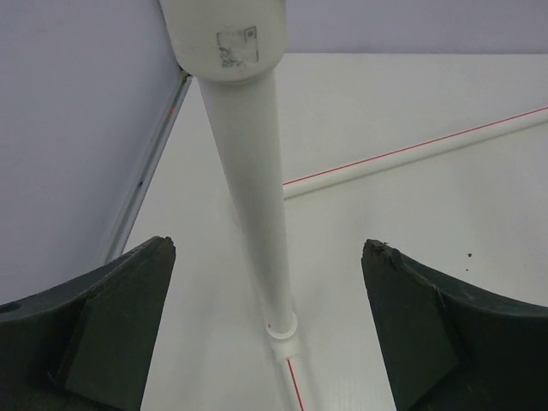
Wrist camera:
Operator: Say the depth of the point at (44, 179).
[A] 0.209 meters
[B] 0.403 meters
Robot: [B]
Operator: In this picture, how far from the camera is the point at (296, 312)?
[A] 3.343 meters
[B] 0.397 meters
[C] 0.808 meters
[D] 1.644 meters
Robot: [B]
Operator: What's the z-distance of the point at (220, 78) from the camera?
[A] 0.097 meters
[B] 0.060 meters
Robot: [A]
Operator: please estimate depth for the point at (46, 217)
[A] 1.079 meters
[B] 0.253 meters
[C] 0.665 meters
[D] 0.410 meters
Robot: [D]
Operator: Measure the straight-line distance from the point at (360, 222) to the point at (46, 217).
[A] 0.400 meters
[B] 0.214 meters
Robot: [A]
